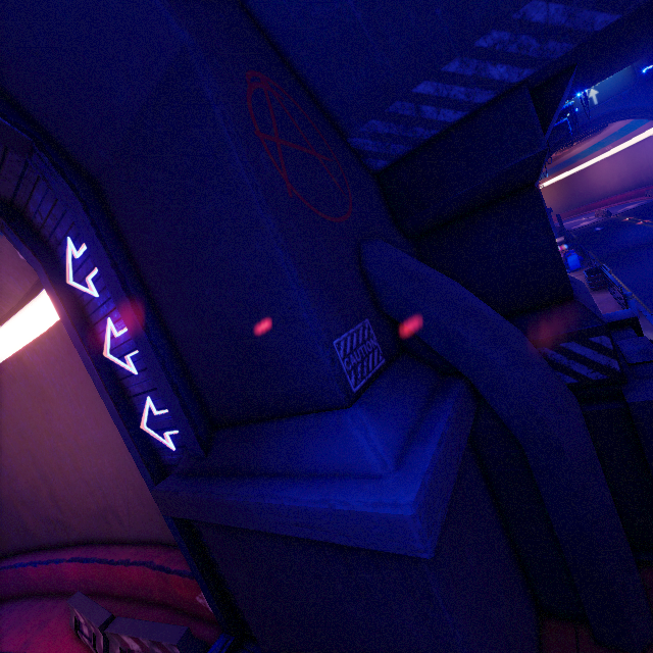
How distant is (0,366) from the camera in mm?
9602

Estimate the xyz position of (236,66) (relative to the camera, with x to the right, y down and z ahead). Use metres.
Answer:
(-0.95, -2.73, 3.43)

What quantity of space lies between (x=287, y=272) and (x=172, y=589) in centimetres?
878

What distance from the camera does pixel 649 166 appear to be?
4588 cm

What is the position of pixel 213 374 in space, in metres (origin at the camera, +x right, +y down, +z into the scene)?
(-1.54, 0.66, 4.46)

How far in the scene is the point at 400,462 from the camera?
2977 millimetres

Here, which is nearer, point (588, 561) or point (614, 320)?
point (588, 561)

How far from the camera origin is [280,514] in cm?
339

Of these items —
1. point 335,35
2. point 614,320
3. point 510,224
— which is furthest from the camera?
point 614,320

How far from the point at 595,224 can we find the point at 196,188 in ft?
176

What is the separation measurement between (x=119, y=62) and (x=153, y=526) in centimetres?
996

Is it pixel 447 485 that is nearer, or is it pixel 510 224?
pixel 447 485

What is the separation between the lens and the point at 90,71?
348cm

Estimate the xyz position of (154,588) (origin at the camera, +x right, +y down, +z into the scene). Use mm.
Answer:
(-4402, 6701, 8359)

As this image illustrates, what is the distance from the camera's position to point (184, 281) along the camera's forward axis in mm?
4156

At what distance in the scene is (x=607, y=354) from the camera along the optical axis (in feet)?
15.8

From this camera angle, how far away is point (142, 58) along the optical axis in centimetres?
324

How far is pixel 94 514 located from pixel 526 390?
12248 mm

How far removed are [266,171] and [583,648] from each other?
7.19 meters

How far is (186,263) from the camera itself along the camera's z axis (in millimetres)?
4027

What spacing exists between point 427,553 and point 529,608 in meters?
3.71

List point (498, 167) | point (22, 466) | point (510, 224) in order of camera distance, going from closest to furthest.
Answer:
1. point (498, 167)
2. point (510, 224)
3. point (22, 466)

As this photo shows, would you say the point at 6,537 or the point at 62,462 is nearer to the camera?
the point at 62,462
